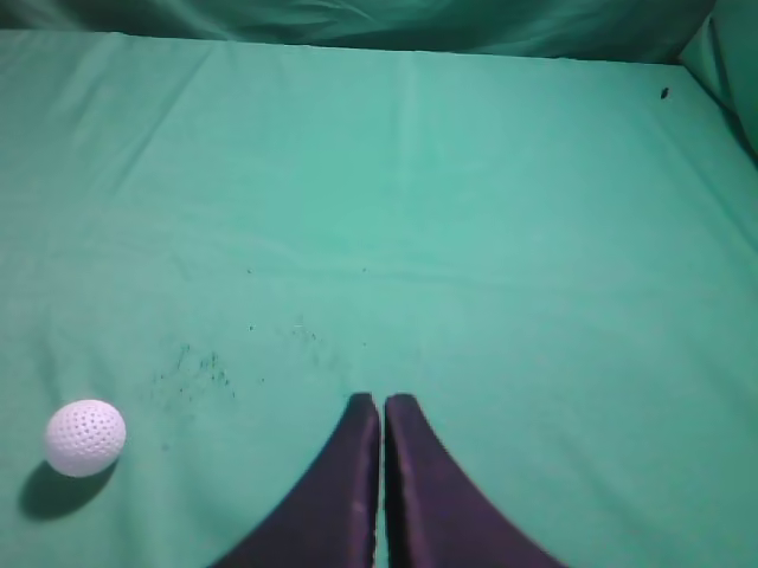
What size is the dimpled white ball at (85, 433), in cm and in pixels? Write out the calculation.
Real size ≈ 3.8 cm
Edge pixels: (85, 400), (85, 476)
Size in pixels = 476 - 400 = 76 px
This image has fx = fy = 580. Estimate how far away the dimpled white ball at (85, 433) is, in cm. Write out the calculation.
Distance from the camera = focal length · real size / size in pixels = 580 · 3.8 / 76 = 29.0 cm
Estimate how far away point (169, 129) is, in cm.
55.3
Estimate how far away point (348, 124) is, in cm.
55.4
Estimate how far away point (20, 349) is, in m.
0.38
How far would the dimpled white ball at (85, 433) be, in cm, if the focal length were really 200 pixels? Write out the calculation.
Distance from the camera = focal length · real size / size in pixels = 200 · 3.8 / 76 = 10.0 cm
